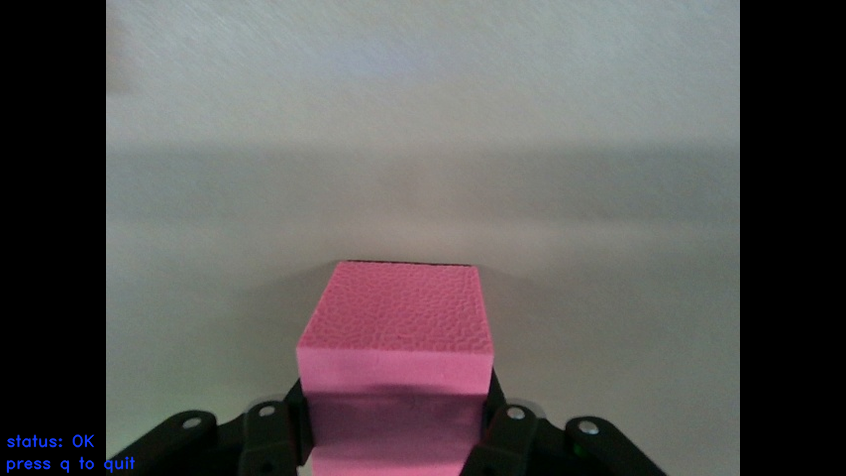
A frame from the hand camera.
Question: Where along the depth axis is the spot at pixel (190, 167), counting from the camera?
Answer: Close to 156 millimetres.

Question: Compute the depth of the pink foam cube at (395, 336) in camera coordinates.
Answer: 118 millimetres from the camera.

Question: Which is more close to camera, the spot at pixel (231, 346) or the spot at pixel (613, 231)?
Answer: The spot at pixel (613, 231) is nearer the lens.

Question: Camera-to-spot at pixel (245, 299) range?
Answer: 178 millimetres or so.

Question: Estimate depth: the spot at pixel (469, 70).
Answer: 141 millimetres.

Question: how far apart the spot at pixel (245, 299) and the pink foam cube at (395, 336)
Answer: Roughly 95 millimetres.

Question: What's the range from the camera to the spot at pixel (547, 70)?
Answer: About 141 millimetres.

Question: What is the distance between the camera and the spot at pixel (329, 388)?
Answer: Close to 118 millimetres.

